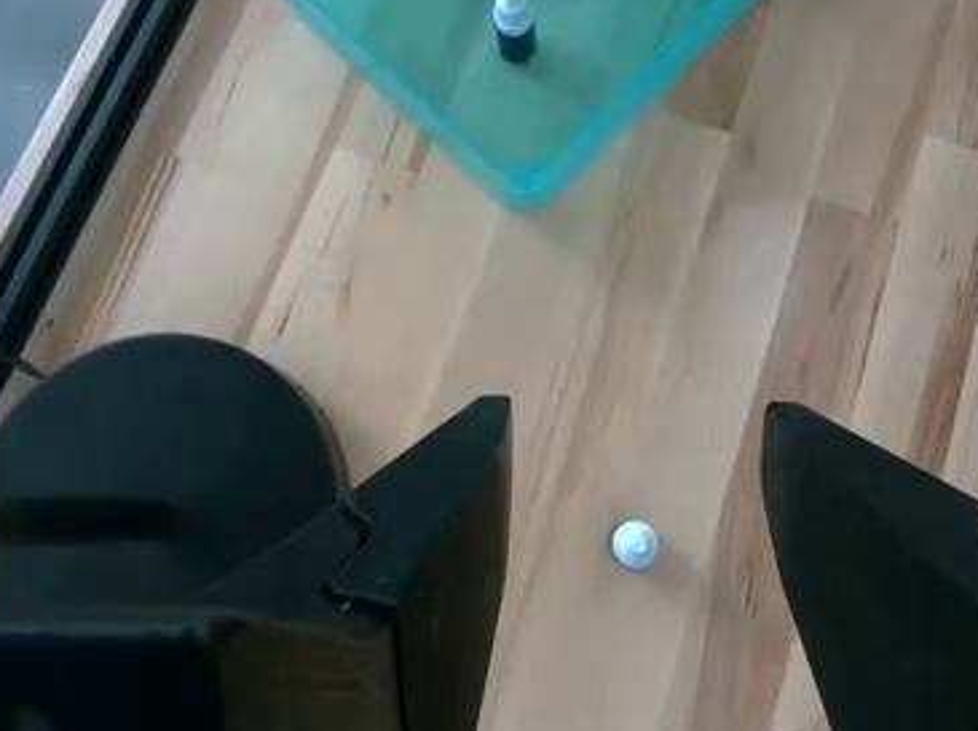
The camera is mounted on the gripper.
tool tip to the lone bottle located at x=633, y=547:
24.7 centimetres
